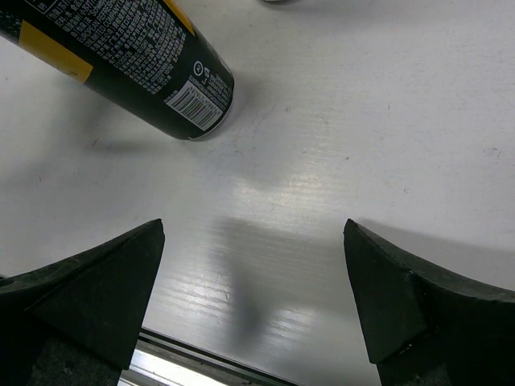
[request] Is the dark can left or right of the gripper, and by how much? Use a full sentence.
[reply] The left/right gap between the gripper fingers and the dark can measures 4.7 cm to the left.
[request] What's the forward offset of the dark can from the fingertips along the tool axis? Use a full sentence.
[reply] The forward distance from the fingertips along the approach axis to the dark can is 4.4 cm.
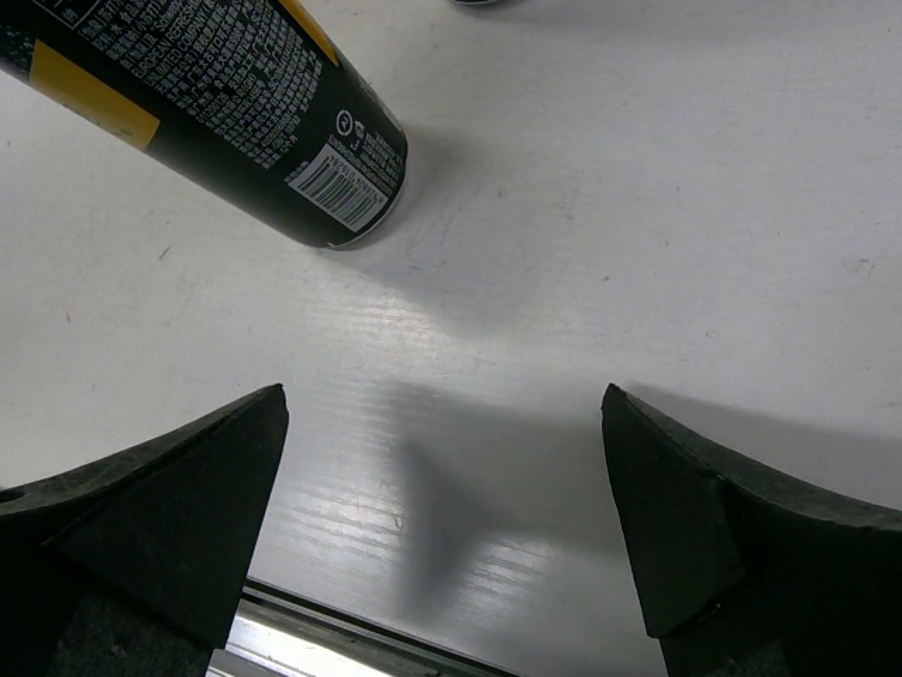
[request] Is the dark can left or right of the gripper, and by how much? Use a full sentence.
[reply] The left/right gap between the gripper fingers and the dark can measures 4.8 cm to the left.
[request] What's the forward offset of the dark can from the fingertips along the tool axis? Use a full sentence.
[reply] The forward distance from the fingertips along the approach axis to the dark can is 4.3 cm.
